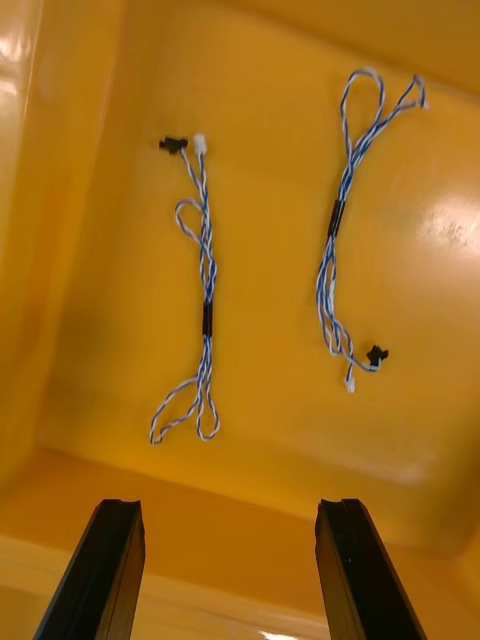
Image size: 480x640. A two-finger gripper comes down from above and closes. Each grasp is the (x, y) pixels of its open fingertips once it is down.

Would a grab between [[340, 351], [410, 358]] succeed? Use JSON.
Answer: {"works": true}

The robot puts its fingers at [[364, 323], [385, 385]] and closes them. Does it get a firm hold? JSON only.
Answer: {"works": false, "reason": "slips"}

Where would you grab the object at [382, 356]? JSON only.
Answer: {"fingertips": [[348, 355], [400, 358]]}

